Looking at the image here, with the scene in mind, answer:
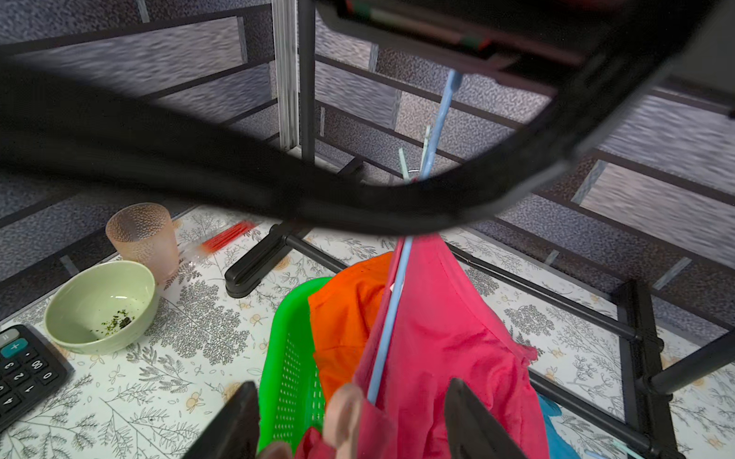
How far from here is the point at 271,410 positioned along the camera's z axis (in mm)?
294

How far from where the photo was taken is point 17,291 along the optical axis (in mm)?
441

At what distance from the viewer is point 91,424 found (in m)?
0.335

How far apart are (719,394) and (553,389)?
276mm

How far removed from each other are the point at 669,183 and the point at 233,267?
2.151 ft

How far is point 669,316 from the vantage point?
576 millimetres

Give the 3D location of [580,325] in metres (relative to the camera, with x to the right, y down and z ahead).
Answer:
(0.341, 0.142, 0.531)

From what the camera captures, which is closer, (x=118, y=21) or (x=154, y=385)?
(x=154, y=385)

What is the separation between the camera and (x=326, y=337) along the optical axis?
0.361m

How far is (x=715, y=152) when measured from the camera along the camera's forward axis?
445 mm

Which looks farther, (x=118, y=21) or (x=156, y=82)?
(x=156, y=82)

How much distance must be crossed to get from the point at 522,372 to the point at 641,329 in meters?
0.304

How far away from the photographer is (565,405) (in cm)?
41.2

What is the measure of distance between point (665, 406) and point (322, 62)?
0.757 meters

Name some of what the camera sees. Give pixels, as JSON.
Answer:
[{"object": "hanger", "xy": [387, 338]}, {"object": "beige-pink clothespin", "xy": [345, 415]}]

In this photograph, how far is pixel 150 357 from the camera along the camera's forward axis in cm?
39.3

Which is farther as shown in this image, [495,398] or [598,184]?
[598,184]

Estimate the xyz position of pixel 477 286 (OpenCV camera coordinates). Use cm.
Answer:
(18.8, 9.1, 55.6)
